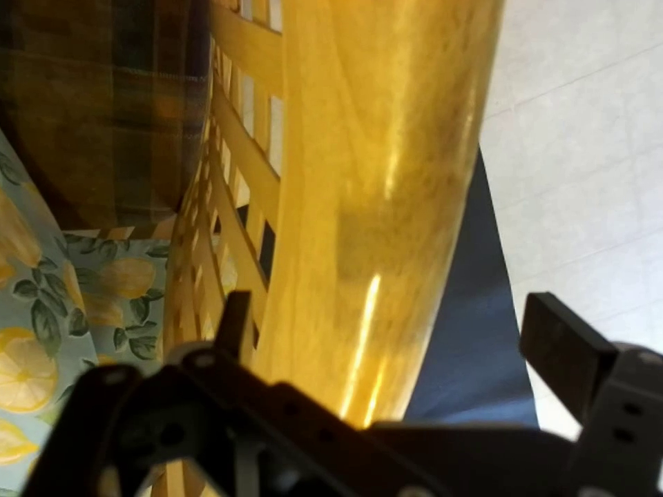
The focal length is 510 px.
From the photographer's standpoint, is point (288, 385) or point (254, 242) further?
point (254, 242)

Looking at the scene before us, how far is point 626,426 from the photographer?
9.1 cm

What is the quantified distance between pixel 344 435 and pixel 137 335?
57.9 centimetres

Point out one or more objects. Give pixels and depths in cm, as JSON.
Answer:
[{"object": "curved top rail", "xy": [385, 172], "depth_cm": 13.5}]

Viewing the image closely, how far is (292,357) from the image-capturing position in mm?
214

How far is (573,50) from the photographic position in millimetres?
1107

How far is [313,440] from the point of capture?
3.30 inches

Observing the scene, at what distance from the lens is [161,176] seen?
0.64 m

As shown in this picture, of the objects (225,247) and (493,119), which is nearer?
(225,247)

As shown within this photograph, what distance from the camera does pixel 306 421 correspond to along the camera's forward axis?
0.09 meters

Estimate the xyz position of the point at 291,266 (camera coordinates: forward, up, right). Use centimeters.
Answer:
(21.0, -0.8, -1.7)

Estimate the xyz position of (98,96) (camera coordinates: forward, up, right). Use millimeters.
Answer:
(581, 180, -276)

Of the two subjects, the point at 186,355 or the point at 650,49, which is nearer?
the point at 186,355

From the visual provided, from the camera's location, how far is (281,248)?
0.718 feet

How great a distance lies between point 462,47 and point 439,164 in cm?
2.8

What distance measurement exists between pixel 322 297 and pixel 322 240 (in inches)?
0.83

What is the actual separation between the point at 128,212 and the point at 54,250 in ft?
0.49

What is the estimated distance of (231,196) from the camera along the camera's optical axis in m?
0.34
